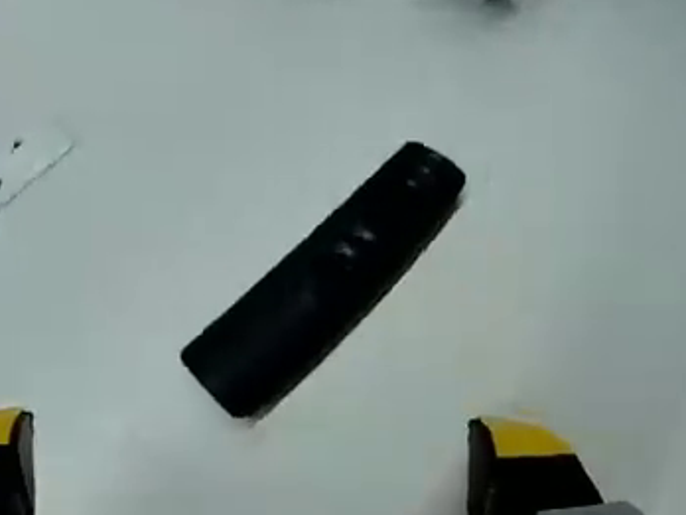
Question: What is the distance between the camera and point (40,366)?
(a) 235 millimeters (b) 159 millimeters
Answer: (b)

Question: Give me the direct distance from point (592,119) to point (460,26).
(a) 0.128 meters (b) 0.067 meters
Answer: (a)

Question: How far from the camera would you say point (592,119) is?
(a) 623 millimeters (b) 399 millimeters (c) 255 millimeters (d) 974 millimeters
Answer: (c)

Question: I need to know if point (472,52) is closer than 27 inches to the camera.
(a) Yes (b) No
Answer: (a)

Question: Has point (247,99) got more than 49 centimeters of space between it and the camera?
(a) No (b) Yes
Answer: (a)

